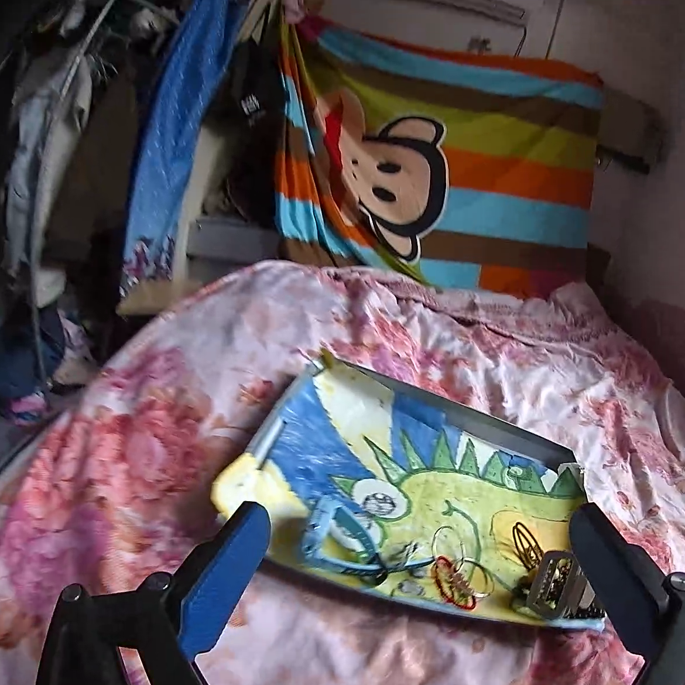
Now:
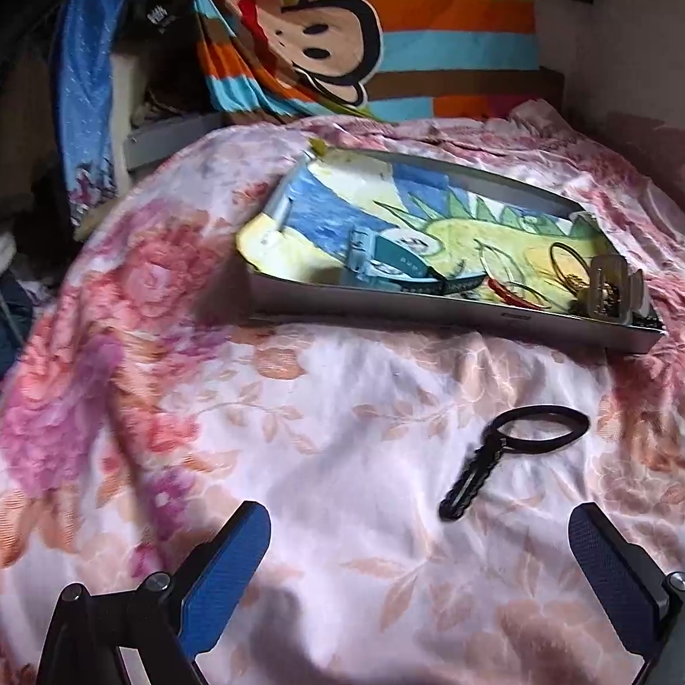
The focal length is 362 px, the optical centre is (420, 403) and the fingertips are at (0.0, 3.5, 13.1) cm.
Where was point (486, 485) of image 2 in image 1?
out of view
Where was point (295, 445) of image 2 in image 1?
[225, 679]
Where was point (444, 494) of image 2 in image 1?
out of view
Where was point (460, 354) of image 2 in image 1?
[378, 641]
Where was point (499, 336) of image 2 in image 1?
[427, 620]
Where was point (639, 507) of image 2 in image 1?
out of view
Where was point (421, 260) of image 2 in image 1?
[375, 536]
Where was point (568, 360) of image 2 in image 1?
[489, 646]
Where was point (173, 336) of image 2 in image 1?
[155, 532]
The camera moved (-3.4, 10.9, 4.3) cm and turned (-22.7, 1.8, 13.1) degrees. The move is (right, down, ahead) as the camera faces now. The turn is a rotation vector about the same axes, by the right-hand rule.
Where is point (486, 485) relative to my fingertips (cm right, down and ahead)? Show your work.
In image 1: out of view, so can't triangulate
Depth by eye ≈ 18.7 cm
Right of the camera ≈ 3.5 cm
Down from the camera ≈ 4.4 cm
Offset = (right, down, depth) - fingertips = (3.5, 4.4, 18.7) - (0.0, 3.5, 13.1) = (3.5, 0.9, 5.6) cm
If I closed now, would that point be between the fingertips? no
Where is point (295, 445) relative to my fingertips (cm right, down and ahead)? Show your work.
In image 1: (225, 679)
Lens distortion: too large to triangulate
Depth by eye ≈ 17.3 cm
Right of the camera ≈ -6.3 cm
Down from the camera ≈ 2.1 cm
Offset = (right, down, depth) - fingertips = (-6.3, 2.1, 17.3) - (0.0, 3.5, 13.1) = (-6.3, -1.4, 4.2) cm
If I closed now, would that point be between the fingertips? no
